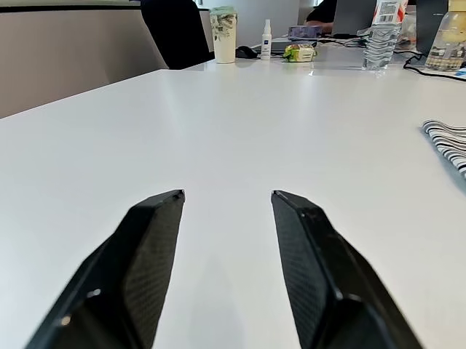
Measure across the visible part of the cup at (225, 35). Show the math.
True span ~ 7.5 cm
Endpoints: (212, 35), (236, 35)
Span in the image = 236 - 212 = 24 px
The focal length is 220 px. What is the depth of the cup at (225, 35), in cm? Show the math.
Depth = focal length * true span / span in the image = 220 * 7.5 / 24 = 68.8 cm
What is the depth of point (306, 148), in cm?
26.1
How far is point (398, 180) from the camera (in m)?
0.20
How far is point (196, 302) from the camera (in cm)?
12.6
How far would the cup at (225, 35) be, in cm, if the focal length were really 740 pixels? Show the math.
Depth = focal length * true span / span in the image = 740 * 7.5 / 24 = 231.2 cm
